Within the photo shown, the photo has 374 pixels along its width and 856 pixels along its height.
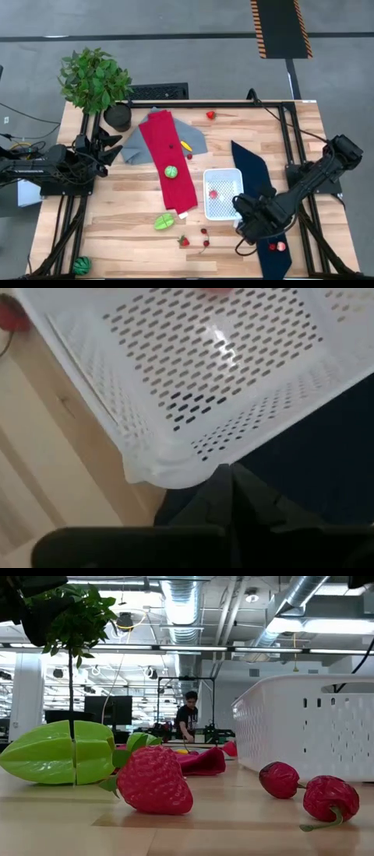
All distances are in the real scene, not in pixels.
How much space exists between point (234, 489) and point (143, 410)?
0.428 feet

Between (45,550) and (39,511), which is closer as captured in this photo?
(45,550)

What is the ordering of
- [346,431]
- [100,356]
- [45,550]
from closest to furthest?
[45,550] < [100,356] < [346,431]

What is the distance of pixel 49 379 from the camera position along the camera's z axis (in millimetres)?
197

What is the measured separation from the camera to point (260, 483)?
0.083 meters

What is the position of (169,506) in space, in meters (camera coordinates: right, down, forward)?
(-0.013, 0.063, 0.204)

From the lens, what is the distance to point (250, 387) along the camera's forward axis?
204 mm

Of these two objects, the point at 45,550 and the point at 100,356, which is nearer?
the point at 45,550

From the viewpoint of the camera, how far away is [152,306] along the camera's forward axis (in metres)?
0.198

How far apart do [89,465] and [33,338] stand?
0.103 meters

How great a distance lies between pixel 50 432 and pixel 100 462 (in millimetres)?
43

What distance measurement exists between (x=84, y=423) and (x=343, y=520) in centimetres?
23.5

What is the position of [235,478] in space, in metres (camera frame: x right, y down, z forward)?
(0.017, 0.018, 0.088)

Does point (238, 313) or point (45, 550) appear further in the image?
point (238, 313)

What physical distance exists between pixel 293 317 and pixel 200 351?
0.083 metres

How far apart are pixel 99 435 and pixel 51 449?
0.037 m

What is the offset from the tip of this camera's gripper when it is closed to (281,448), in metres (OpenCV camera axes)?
(0.061, -0.002, 0.100)

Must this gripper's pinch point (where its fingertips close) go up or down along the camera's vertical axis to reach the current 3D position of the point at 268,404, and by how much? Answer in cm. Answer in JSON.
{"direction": "up", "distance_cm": 3.8}

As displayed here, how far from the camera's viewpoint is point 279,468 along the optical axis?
20.9 centimetres

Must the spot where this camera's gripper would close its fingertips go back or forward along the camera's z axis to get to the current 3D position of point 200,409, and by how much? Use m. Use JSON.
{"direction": "forward", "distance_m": 0.094}

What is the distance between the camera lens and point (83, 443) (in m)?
0.201

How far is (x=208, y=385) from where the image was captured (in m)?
0.203

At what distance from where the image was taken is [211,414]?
7.99 inches

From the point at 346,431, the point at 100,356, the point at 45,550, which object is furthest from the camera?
the point at 346,431

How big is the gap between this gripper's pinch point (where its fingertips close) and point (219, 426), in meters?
0.094

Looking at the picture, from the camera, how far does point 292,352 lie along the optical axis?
0.205 meters

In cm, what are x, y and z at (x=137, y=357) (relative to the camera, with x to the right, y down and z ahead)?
(-3.8, -5.4, 19.9)
